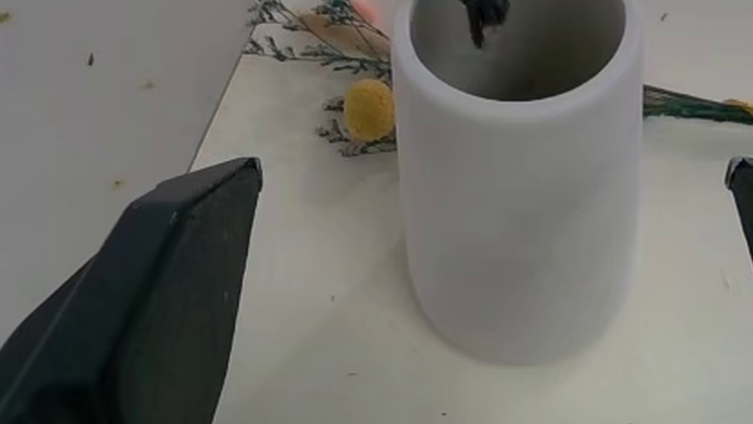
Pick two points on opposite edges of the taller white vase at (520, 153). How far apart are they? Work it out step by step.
True size ≈ 6.4 cm
Endpoints: (399, 153), (638, 153)
Apparent size = 638 - 399 = 239 px
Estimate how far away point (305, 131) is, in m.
0.315
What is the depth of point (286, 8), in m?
0.365
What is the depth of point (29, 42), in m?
0.380
